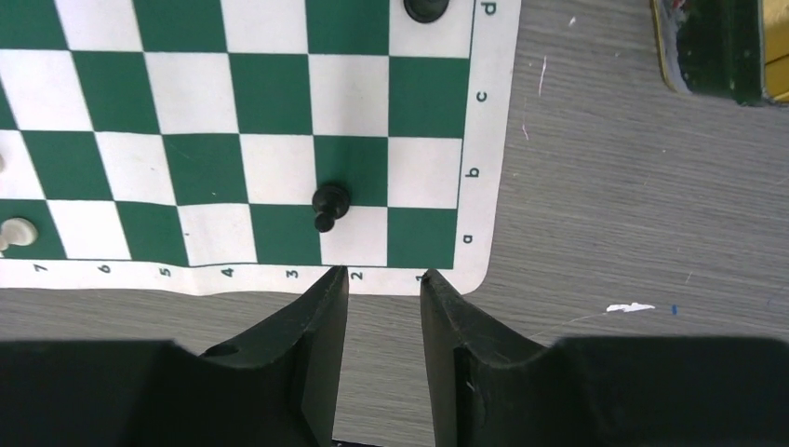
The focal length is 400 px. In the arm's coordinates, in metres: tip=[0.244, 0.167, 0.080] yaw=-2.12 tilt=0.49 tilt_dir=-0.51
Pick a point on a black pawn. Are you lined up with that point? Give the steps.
Black pawn: at (329, 197)
Going straight down, the gripper lands at: (386, 212)
Offset right in the image: about -0.029 m
Offset up in the image: about 0.011 m
Image right, in the arm's axes = (cos(yaw), sin(yaw)) = (cos(-2.12), sin(-2.12)) = (-0.522, -0.853)
Image up, in the arm's axes = (-sin(yaw), cos(yaw)) = (0.853, -0.522)
Move = offset right * image right + offset up * image up = -0.029 * (-0.522, -0.853) + 0.011 * (0.853, -0.522) = (0.025, 0.019) m
Target = tip + move = (0.244, 0.167) + (0.025, 0.019) = (0.269, 0.186) m
Distance to move = sqrt(0.025^2 + 0.019^2) = 0.031 m
Lined up (within 0.02 m)? 0.031 >= 0.02, so no
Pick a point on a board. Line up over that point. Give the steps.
Board: at (193, 107)
Going straight down, the gripper lands at: (386, 212)
Offset right in the image: about -0.094 m
Offset up in the image: about 0.055 m
Image right, in the arm's axes = (cos(yaw), sin(yaw)) = (cos(-2.12), sin(-2.12)) = (-0.522, -0.853)
Image up, in the arm's axes = (-sin(yaw), cos(yaw)) = (0.853, -0.522)
Move = offset right * image right + offset up * image up = -0.094 * (-0.522, -0.853) + 0.055 * (0.853, -0.522) = (0.096, 0.051) m
Target = tip + move = (0.244, 0.167) + (0.096, 0.051) = (0.340, 0.218) m
Distance to move = sqrt(0.096^2 + 0.051^2) = 0.109 m
Already lined up (within 0.02 m)? 0.109 >= 0.02, so no
